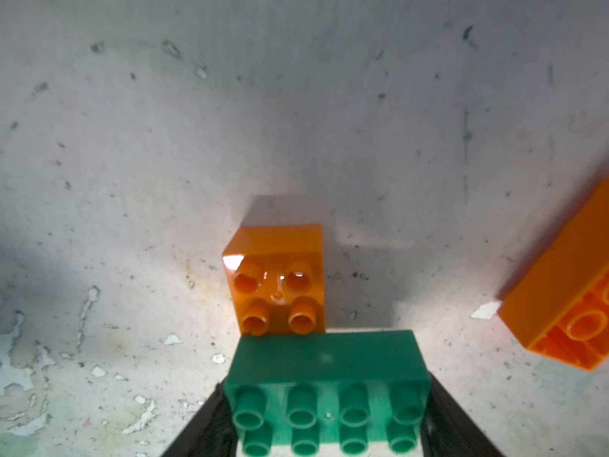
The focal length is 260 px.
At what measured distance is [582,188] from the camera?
0.086 meters

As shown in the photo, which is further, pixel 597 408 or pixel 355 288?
pixel 597 408

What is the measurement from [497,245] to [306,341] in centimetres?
8.2

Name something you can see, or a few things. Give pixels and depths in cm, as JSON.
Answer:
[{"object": "green brick", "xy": [329, 367], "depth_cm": 7.6}]

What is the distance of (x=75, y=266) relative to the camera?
0.114m

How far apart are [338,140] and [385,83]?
0.82 inches

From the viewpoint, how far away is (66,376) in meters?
0.141

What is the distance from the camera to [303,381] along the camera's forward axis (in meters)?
0.073

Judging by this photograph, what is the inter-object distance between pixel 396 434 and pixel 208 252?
0.293ft

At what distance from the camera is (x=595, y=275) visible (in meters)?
0.075

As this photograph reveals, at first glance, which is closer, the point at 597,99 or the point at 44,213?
the point at 597,99

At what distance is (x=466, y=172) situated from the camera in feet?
0.286

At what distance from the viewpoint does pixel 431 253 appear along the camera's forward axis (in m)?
0.100

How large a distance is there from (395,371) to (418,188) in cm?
5.8

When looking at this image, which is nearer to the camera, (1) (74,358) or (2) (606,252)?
(2) (606,252)

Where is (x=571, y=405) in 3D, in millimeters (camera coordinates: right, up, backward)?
(150, -92, -130)

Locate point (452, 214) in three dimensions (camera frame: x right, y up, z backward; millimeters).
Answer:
(56, 5, -93)

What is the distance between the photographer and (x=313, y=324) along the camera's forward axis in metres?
0.083
